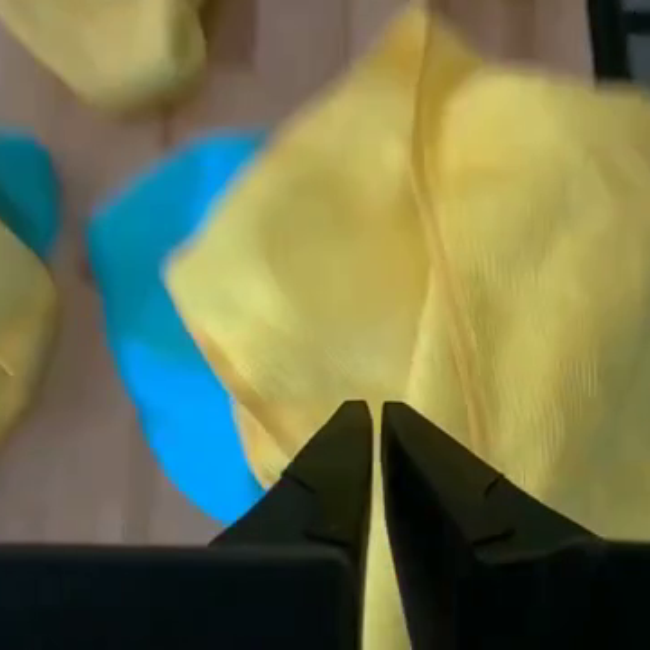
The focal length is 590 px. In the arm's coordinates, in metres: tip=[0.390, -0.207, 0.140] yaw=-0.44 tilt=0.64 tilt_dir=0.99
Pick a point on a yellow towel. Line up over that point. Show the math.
Yellow towel: at (425, 264)
Going straight down, the gripper lands at: (319, 473)
Offset right in the picture ≈ 0.028 m
Offset up in the picture ≈ 0.062 m
Picture right, in the arm's axes = (cos(yaw), sin(yaw)) = (cos(-0.44), sin(-0.44)) = (0.905, -0.426)
Picture up, in the arm's axes = (-sin(yaw), cos(yaw)) = (0.426, 0.905)
Move = offset right × picture right + offset up × picture up = 0.028 × (0.905, -0.426) + 0.062 × (0.426, 0.905) = (0.052, 0.044) m
New position = tip + move = (0.390, -0.207) + (0.052, 0.044) = (0.442, -0.163) m
Length of the move = √(0.052² + 0.044²) = 0.068 m
Already lined up (within 0.02 m)? 0.068 ≥ 0.02, so no
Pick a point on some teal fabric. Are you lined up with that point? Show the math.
Teal fabric: at (0, 159)
Going straight down, the gripper lands at: (319, 473)
Offset right in the picture ≈ -0.142 m
Offset up in the picture ≈ 0.133 m
Picture right, in the arm's axes = (cos(yaw), sin(yaw)) = (cos(-0.44), sin(-0.44)) = (0.905, -0.426)
Picture up, in the arm's axes = (-sin(yaw), cos(yaw)) = (0.426, 0.905)
Move = offset right × picture right + offset up × picture up = -0.142 × (0.905, -0.426) + 0.133 × (0.426, 0.905) = (-0.072, 0.181) m
New position = tip + move = (0.390, -0.207) + (-0.072, 0.181) = (0.318, -0.026) m
Length of the move = √((-0.072)² + 0.181²) = 0.195 m
Lined up (within 0.02 m)? 0.195 ≥ 0.02, so no
